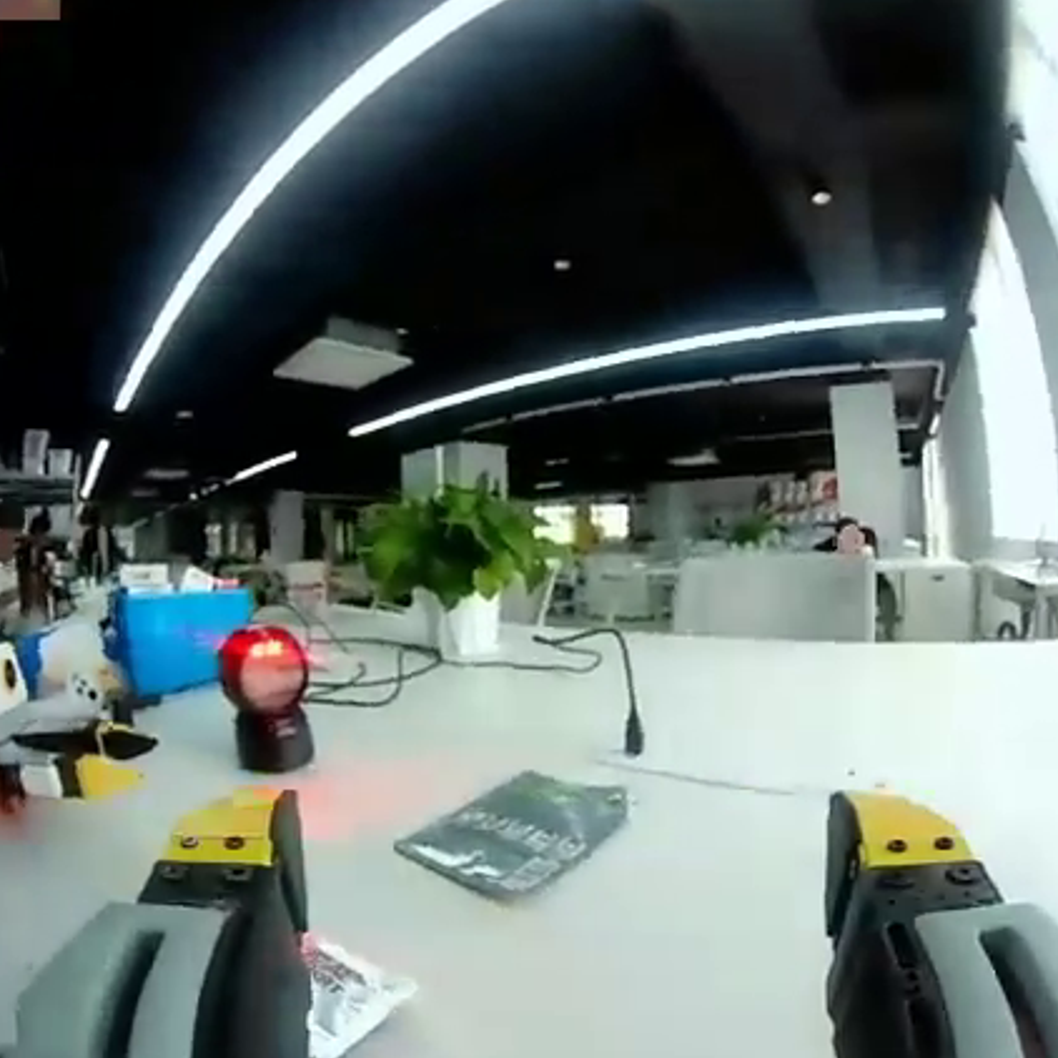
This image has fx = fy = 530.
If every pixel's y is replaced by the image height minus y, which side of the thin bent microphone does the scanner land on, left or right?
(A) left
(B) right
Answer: A
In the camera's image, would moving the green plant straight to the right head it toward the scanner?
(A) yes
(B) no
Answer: B
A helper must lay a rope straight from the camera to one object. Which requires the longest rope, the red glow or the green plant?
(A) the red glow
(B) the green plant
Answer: B
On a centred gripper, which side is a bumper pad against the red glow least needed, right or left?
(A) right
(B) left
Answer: A
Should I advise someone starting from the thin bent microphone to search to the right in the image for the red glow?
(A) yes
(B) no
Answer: B
